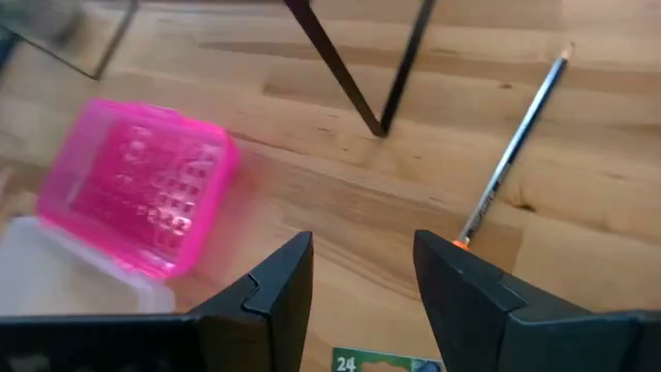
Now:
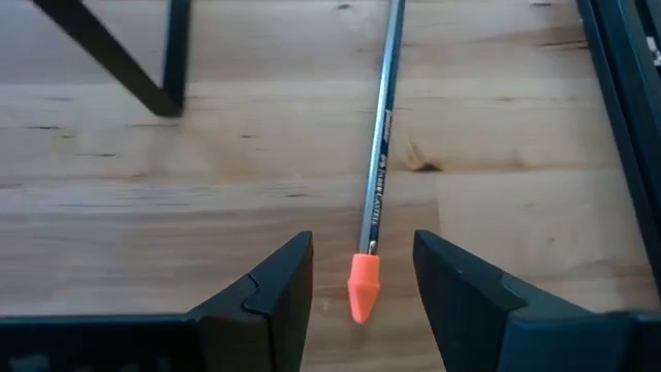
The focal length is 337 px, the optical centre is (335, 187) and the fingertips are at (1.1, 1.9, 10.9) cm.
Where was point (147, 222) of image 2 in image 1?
[353, 189]
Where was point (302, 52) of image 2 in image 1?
[467, 113]
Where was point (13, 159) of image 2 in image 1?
[308, 142]
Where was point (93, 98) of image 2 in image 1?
[347, 119]
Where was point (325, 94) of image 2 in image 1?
[473, 143]
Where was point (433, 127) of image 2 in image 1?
[540, 182]
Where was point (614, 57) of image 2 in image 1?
out of view
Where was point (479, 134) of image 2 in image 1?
[577, 196]
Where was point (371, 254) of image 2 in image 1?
[463, 245]
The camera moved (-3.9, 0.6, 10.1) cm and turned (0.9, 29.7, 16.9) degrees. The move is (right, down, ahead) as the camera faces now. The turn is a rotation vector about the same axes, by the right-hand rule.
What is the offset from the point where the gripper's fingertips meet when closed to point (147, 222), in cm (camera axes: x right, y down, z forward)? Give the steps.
Match in image 1: (353, 189)
Lens distortion: small, but the point shifts too little to triangulate reliably
Depth ≈ 13.3 cm
Right of the camera = (x - centre x) * depth / focal length = (147 - 335) * 13.3 / 337 = -7.4 cm
Down from the camera = (y - centre y) * depth / focal length = (222 - 187) * 13.3 / 337 = 1.4 cm
Offset = (right, down, depth) - fingertips = (-7.4, 1.4, 13.3) - (1.1, 1.9, 10.9) = (-8.5, -0.5, 2.4) cm
Between the fingers? no
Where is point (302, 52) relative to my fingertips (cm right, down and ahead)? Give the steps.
Match in image 1: (467, 113)
Lens distortion: small
Without the rotation = (467, 113) rotated by (-0.9, -29.7, -16.9) degrees = (263, 114)
Shift in y = 114 - 52 = 62 px
Pixels from centre = 114 - 187 = -73 px
Depth = (focal length * move down - pixels from centre * move ahead) / shift = (337 * 0.6 - (-73) * 10.1) / 62 = (202.2 - (-737.3)) / 62 = 939.5 / 62 = 15.2 cm
Right of the camera = (x - centre x) * depth / focal length = (302 - 335) * 15.2 / 337 = -1.5 cm
Down from the camera = (y - centre y) * depth / focal length = (52 - 187) * 15.2 / 337 = -6.1 cm
Offset = (right, down, depth) - fingertips = (-1.5, -6.1, 15.2) - (1.1, 1.9, 10.9) = (-2.6, -8.0, 4.3) cm
Between the fingers? no
